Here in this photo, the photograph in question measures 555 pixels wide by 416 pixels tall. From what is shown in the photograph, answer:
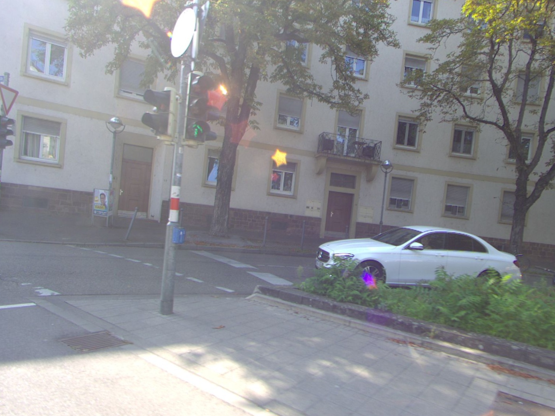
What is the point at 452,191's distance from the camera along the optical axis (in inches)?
779

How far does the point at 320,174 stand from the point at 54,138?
11.2 meters

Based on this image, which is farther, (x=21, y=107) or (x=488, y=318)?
(x=21, y=107)

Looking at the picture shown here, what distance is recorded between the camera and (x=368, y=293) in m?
5.77

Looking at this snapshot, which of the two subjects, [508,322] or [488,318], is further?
[488,318]

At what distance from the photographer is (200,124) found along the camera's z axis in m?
5.03

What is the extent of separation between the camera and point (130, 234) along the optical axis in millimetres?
12946

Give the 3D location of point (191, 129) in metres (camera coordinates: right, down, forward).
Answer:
(-1.05, -0.92, 4.92)

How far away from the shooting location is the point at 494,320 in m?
4.75

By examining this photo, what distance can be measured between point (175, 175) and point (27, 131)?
212 inches

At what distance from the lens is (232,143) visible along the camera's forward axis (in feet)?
47.0

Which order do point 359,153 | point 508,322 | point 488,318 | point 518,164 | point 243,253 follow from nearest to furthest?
1. point 508,322
2. point 488,318
3. point 243,253
4. point 518,164
5. point 359,153

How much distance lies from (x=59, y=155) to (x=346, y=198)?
12.5m

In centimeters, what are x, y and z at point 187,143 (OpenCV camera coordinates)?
(-116, -80, 519)

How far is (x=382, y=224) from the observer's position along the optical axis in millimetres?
16868

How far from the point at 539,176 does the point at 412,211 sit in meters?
6.81

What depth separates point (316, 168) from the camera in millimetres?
19079

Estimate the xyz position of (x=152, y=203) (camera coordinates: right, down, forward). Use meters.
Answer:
(-5.40, -0.18, 17.47)

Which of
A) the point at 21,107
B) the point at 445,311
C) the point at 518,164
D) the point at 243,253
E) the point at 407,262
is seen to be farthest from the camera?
the point at 518,164

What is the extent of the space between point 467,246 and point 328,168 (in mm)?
10683

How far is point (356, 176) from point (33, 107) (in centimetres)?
1370

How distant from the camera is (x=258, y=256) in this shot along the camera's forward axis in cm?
1197
